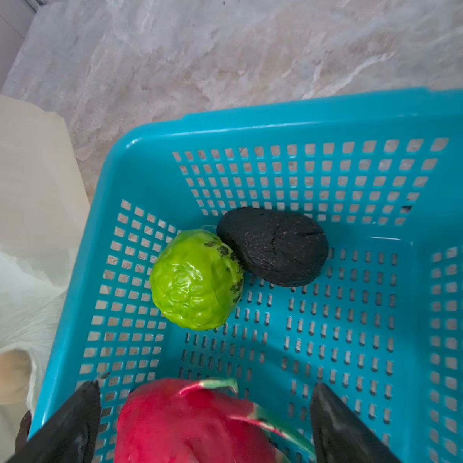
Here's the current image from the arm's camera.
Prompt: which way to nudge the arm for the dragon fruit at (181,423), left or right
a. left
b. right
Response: a

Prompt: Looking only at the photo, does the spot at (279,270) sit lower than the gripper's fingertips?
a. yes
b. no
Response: b

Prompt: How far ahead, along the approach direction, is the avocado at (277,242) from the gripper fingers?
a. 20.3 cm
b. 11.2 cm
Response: b

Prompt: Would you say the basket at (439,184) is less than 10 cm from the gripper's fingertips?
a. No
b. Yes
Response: a

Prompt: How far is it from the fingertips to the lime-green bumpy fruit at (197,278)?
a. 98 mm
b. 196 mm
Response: a

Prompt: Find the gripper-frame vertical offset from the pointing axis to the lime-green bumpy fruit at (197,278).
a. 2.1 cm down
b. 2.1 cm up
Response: a

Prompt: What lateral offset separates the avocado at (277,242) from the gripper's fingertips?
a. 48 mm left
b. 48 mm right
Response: b

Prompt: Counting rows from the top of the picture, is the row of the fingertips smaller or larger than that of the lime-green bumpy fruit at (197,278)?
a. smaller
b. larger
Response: b

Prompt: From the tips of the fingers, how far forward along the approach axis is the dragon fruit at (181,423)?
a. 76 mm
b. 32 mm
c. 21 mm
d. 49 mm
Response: b

